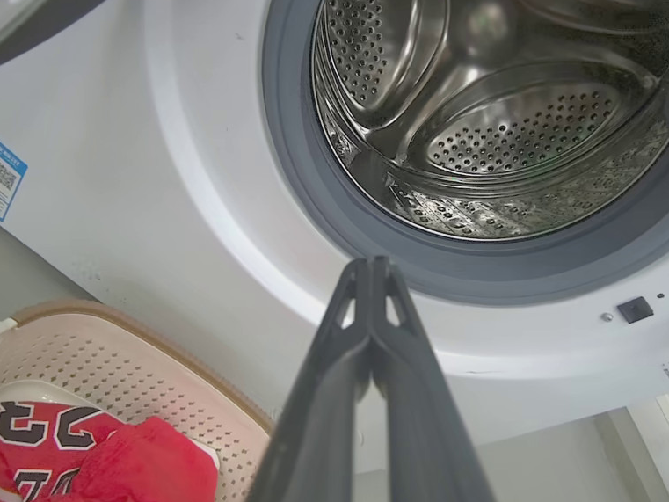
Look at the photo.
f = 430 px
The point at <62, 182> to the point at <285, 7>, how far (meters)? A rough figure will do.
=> Approximately 0.27m
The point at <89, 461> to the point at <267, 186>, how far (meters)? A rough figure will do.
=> Approximately 0.29m
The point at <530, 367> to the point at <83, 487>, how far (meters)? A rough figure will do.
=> Approximately 0.41m
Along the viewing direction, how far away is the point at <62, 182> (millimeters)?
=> Approximately 421mm
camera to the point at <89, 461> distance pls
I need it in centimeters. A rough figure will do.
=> Approximately 41cm
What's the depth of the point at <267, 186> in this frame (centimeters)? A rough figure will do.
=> Approximately 38cm
